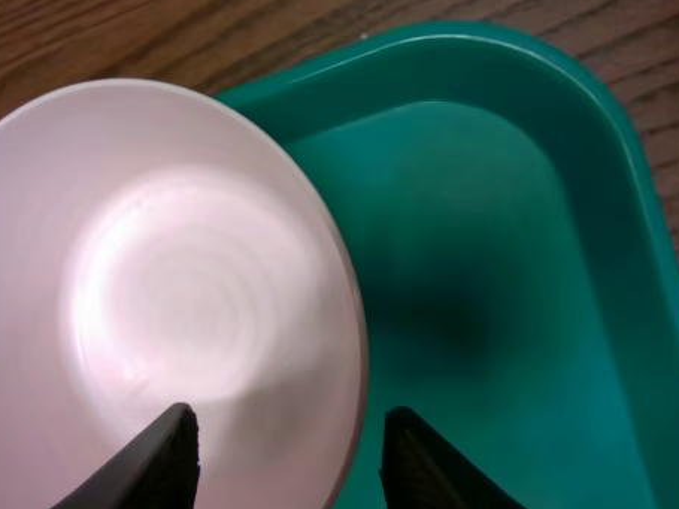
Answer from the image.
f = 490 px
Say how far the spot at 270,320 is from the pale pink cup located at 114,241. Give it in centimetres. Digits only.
5.4
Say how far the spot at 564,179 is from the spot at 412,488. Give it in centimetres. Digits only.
9.0
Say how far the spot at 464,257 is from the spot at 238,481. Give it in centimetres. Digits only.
8.5
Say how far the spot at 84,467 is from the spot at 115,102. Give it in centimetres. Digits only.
10.3
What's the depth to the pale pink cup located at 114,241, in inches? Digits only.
5.5
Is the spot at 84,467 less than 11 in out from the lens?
Yes
